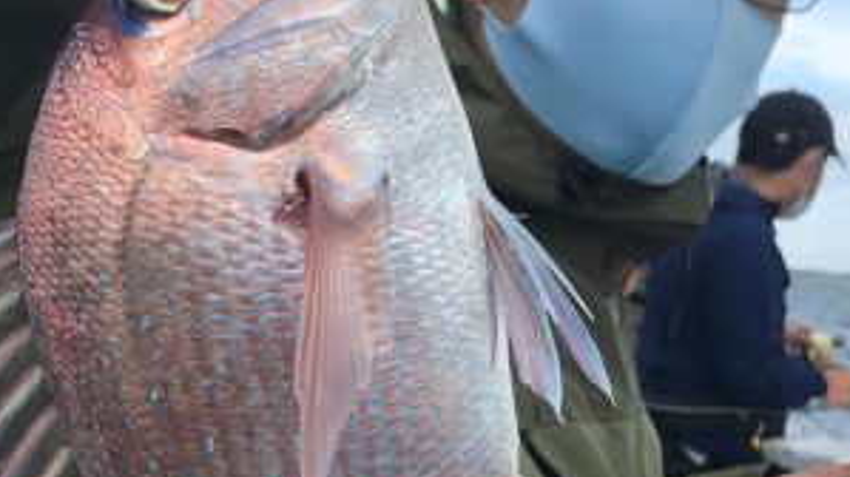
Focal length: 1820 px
From the viewpoint of this photo, the light blue face mask at pixel (629, 58) is 1053 millimetres away.
